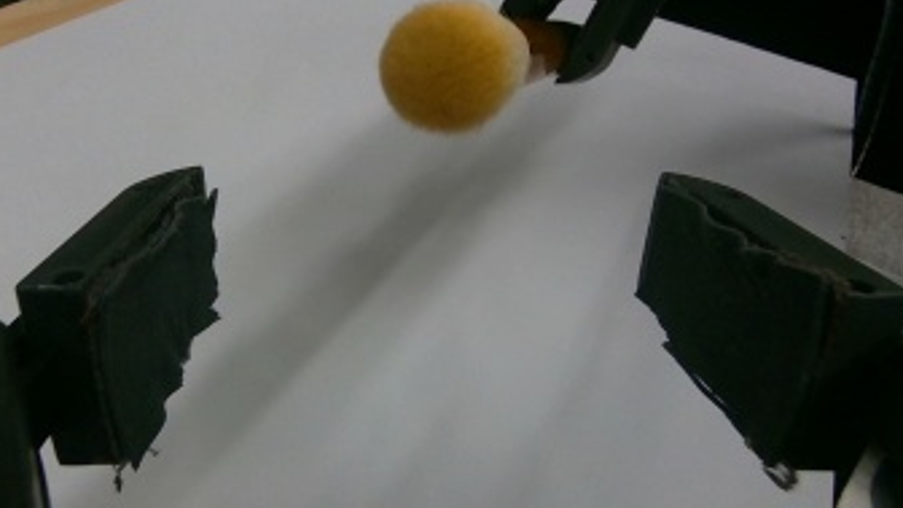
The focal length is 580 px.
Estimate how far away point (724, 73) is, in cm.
43.2
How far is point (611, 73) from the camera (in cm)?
41.8
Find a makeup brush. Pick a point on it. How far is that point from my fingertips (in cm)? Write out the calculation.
Where the fingertips would meet: at (426, 219), depth ≈ 11.2 cm
Makeup brush: at (463, 55), depth ≈ 10.8 cm
Ahead = object depth − fingertip depth = 10.8 − 11.2 = -0.4 cm
Right of the fingertips ≈ 0.6 cm
Down from the fingertips ≈ -3.1 cm
Distance = √(ahead² + right² + down²) = √((-0.4)² + 0.6² + (-3.1)²) = 3.2 cm
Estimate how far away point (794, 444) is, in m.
0.067
